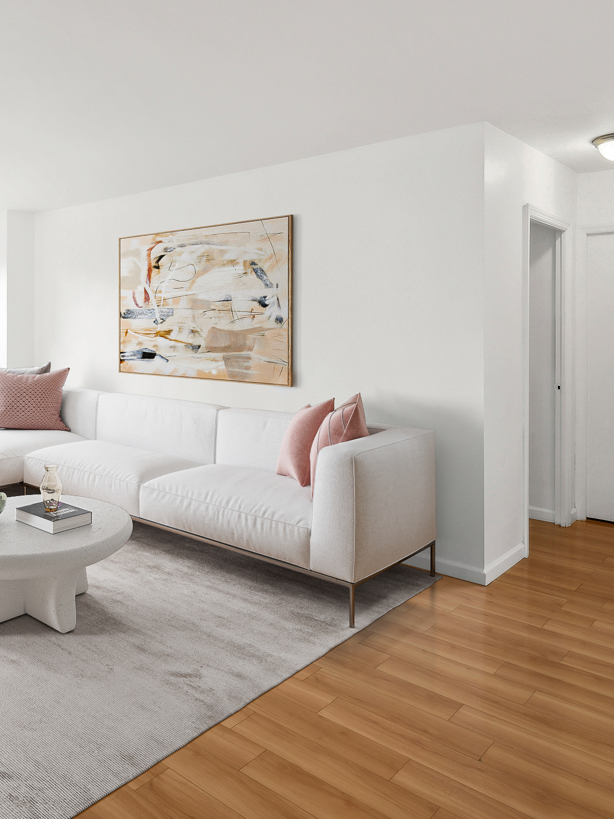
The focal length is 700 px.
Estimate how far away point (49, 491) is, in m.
3.285
